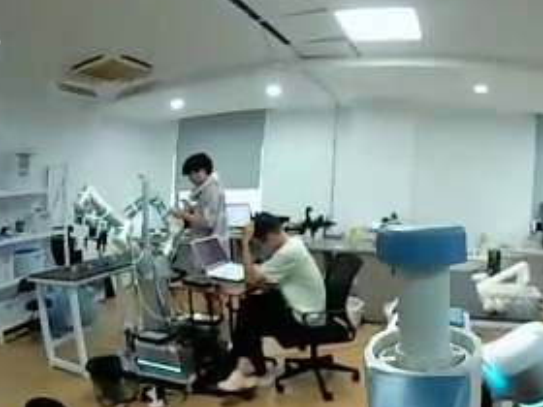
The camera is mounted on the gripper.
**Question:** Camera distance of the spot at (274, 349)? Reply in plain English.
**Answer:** The spot at (274, 349) has a depth from the camera of 3.18 meters.

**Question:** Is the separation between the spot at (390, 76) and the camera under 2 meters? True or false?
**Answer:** false

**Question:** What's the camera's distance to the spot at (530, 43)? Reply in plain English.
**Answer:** The range from the camera to the spot at (530, 43) is 2.72 meters.

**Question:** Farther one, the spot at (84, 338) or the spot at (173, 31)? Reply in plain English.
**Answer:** Between the spot at (173, 31) and the spot at (84, 338), the one that lies farther from the camera is the spot at (84, 338).

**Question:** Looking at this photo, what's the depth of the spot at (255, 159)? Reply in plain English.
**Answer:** As far as I can tell, the spot at (255, 159) is 5.92 meters from the camera.

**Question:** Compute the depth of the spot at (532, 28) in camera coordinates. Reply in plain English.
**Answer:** Relative to the camera, the spot at (532, 28) sits at a depth of 2.44 meters.

